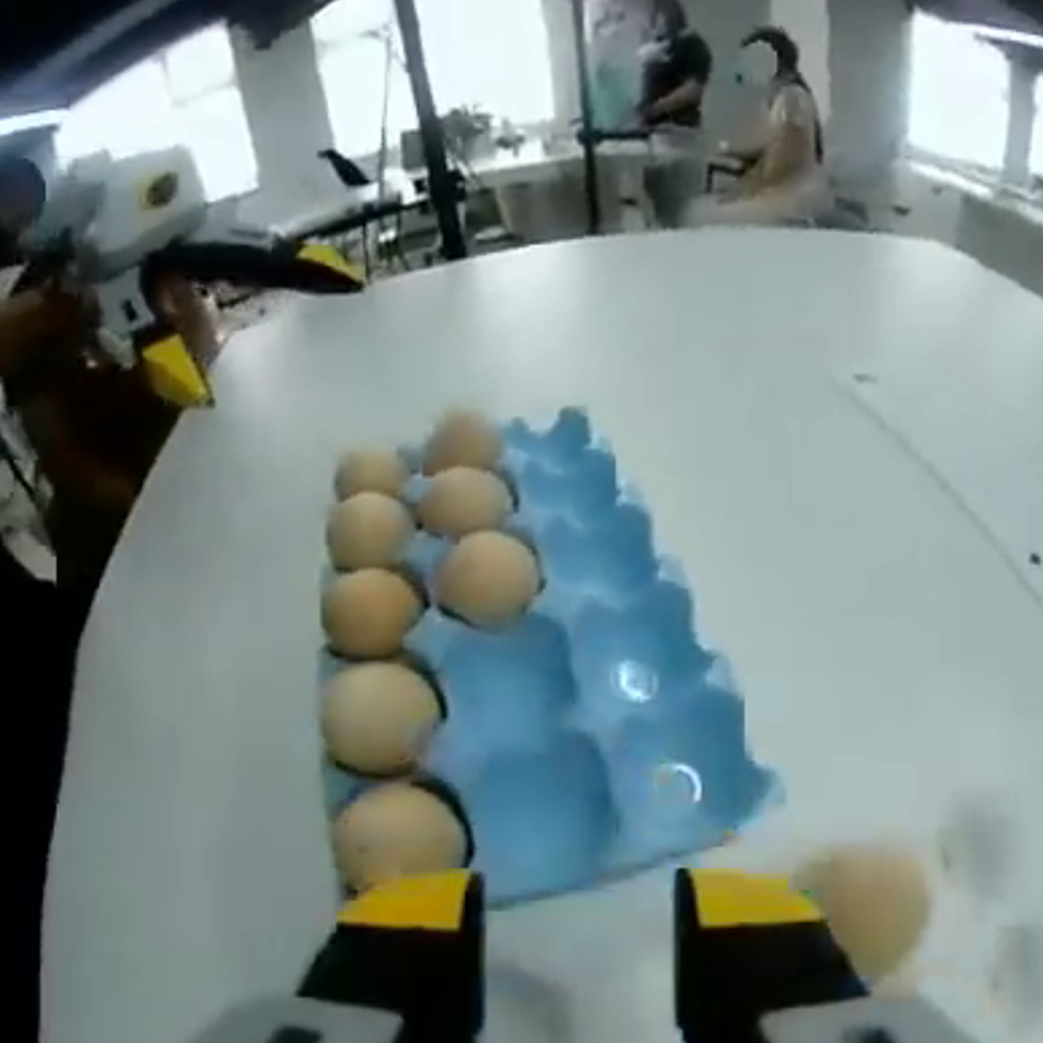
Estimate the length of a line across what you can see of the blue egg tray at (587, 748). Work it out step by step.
Actual size ≈ 9.8 cm
Edges: (448, 713), (690, 596)
Size in pixels = √((690 - 448)² + (713 - 596)²) = 269 px
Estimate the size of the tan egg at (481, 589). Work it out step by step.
Actual size ≈ 3.6 cm
Edges: (465, 620), (512, 535)
Size in pixels = √((512 - 465)² + (620 - 535)²) = 97 px
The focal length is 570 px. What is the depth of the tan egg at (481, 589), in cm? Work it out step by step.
Distance from the camera = focal length × actual size / size in pixels = 570 × 3.6 / 97 = 21.2 cm
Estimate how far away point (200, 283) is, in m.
0.267
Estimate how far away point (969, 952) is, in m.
0.116
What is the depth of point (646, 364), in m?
0.400
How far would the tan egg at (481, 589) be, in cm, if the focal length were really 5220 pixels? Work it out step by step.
Distance from the camera = focal length × actual size / size in pixels = 5220 × 3.6 / 97 = 193.7 cm
